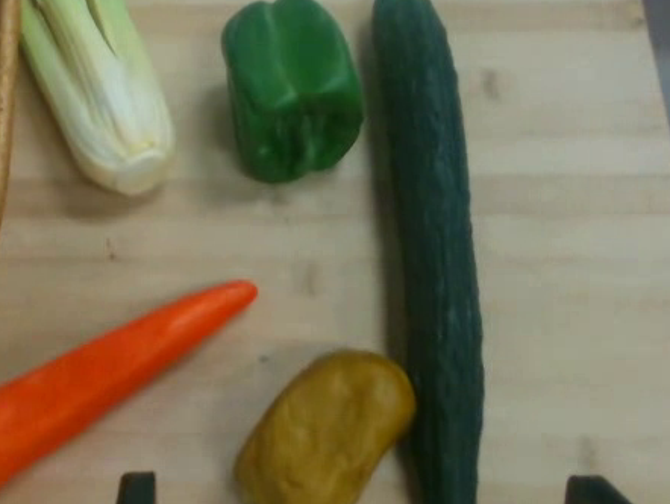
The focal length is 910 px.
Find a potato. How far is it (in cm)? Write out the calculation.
Position in the image: (308, 460)
Endpoints: (273, 403), (372, 472)
Span in pixels = √((372 − 273)² + (472 − 403)²) = 121 px
True span ≈ 5.0 cm
Distance from the camera = focal length × true span ÷ span in pixels = 910 × 5.0 ÷ 121 = 37.6 cm
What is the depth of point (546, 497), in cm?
42.2
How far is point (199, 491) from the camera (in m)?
0.432
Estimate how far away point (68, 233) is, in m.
0.488
